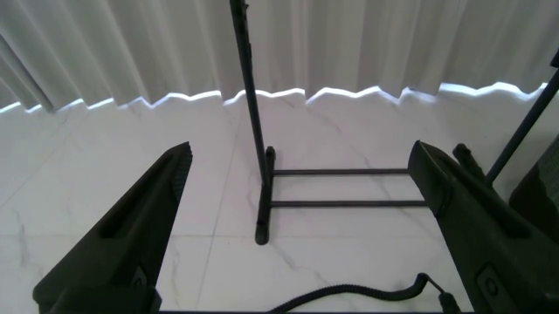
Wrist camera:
real distance the point at <374, 296> to the point at <539, 138> - 0.985 metres
the point at <499, 152> depth (from camera) - 1.075 metres
direct distance the point at <75, 201>–the point at <12, 128> - 0.740 metres
depth at the point at <539, 138> - 1.119 metres
lens-to-point at <374, 296> distance - 0.726 metres
further back: the point at <75, 201> or the point at <368, 120> - the point at <368, 120>
estimated 3D distance, the point at <368, 120> to the point at <533, 136> - 0.640 metres
